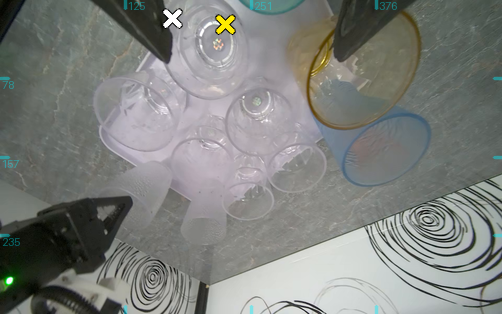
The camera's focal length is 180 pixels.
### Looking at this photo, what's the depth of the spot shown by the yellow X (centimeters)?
Around 22.9 cm

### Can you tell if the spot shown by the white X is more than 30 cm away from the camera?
Nope

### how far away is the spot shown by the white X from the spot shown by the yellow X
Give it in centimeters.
Around 6.5 cm

